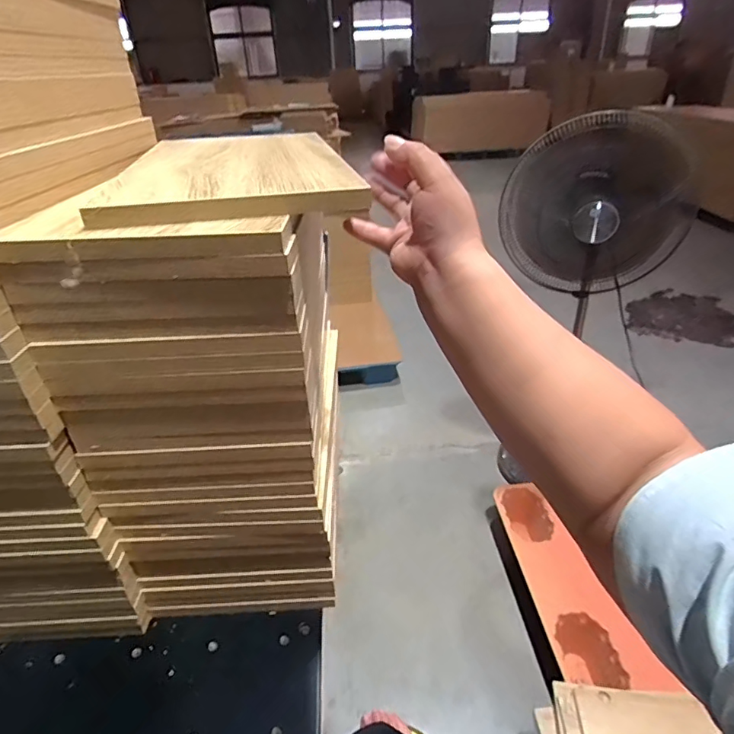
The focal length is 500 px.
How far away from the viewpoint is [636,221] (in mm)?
1336

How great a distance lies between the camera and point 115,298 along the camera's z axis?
0.349 meters

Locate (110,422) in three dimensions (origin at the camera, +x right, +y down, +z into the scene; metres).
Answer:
(-0.210, 0.046, 0.407)

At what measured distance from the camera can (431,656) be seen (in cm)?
138.0

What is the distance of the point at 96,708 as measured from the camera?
461mm

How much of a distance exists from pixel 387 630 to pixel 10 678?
1109 mm

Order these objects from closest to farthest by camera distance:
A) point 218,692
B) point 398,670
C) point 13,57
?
point 13,57, point 218,692, point 398,670

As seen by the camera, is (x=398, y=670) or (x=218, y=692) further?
(x=398, y=670)

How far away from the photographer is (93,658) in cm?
49.8

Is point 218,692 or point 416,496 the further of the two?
point 416,496

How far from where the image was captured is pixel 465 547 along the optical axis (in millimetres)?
1745

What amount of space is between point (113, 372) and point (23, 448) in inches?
3.60

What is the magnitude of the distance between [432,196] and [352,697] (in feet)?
4.538

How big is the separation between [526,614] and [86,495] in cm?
129.3

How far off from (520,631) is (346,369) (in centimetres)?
127.8

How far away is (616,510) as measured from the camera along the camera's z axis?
1.031ft

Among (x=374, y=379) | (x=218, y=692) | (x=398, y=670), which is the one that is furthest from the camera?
(x=374, y=379)

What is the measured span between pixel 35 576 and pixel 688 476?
539 millimetres

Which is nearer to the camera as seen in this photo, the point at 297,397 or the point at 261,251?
the point at 261,251

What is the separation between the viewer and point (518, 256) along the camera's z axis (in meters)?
1.459

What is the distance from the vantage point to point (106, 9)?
0.495 metres

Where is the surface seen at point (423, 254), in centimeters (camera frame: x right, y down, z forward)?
(4.2, -8.3, 36.8)

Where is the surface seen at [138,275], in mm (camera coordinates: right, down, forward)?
(-154, -62, 335)
